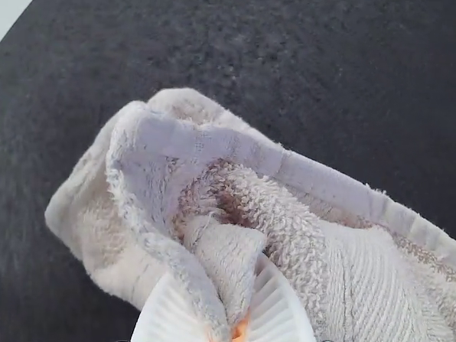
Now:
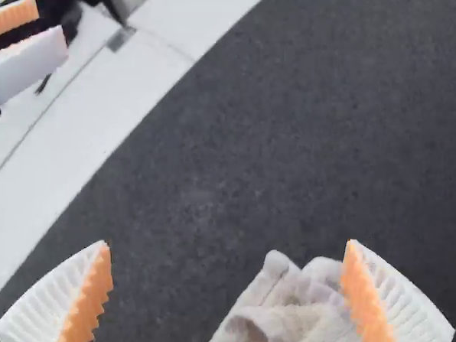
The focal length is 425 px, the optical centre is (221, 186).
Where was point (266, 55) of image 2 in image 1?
out of view
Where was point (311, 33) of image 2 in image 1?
out of view
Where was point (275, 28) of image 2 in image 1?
out of view
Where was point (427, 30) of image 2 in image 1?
out of view
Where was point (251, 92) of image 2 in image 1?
out of view
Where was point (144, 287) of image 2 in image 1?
[16, 160]
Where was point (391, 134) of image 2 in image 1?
out of view
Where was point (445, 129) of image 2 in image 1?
out of view
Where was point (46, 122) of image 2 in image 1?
out of view
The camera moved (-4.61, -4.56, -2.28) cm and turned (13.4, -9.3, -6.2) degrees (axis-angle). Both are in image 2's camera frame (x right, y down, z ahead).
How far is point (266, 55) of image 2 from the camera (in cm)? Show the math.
In image 1: out of view, so can't triangulate
Estimated depth ≈ 38.2 cm
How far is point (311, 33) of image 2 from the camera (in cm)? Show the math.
In image 1: out of view, so can't triangulate
Estimated depth ≈ 37.1 cm
